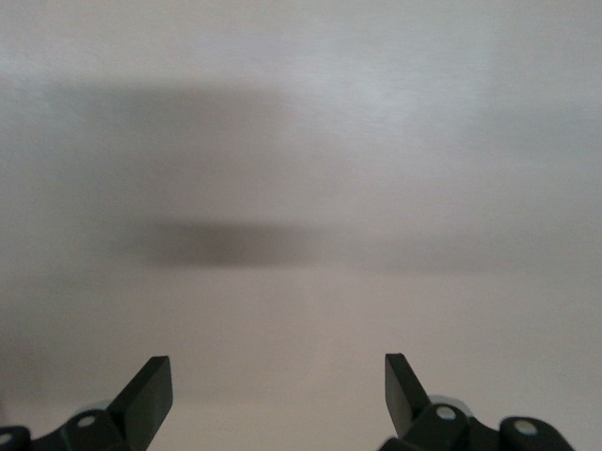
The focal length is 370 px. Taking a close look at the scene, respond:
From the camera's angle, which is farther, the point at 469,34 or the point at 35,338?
the point at 35,338

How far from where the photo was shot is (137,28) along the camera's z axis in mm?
237

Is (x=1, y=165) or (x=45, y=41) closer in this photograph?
(x=45, y=41)

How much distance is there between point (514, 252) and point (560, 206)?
5.1 cm

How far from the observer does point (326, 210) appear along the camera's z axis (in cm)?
28.5

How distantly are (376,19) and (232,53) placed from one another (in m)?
0.100

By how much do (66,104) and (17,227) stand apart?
10.6 centimetres

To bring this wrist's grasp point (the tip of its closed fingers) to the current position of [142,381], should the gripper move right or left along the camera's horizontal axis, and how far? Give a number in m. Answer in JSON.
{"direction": "left", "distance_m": 0.045}

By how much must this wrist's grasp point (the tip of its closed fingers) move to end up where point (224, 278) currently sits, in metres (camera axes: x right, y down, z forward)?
(-0.054, -0.017, 0.137)

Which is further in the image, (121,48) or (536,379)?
(536,379)

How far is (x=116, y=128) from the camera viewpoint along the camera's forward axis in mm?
257

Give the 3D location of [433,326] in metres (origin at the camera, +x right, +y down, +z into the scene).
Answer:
(0.117, 0.090, 0.326)

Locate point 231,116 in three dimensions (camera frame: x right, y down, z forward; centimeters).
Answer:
(-5.1, -7.8, 25.9)

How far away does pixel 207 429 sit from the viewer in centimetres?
35.4

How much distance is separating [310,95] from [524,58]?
0.154m

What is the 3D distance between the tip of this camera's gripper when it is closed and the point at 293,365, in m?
0.181

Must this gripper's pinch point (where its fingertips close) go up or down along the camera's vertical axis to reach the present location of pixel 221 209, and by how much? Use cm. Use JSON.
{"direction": "up", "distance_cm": 7.4}

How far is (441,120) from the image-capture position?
0.267 metres

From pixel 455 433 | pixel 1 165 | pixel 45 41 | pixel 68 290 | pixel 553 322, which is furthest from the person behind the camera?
pixel 553 322

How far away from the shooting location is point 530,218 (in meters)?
0.296

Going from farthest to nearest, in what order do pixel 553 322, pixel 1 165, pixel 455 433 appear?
pixel 553 322 > pixel 1 165 > pixel 455 433

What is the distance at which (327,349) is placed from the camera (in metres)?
0.329

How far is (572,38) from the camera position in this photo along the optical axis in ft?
0.829

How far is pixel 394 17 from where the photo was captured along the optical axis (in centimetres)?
24.3

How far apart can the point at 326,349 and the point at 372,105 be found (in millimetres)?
212

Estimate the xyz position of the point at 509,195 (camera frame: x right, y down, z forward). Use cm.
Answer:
(16.5, -2.5, 28.9)
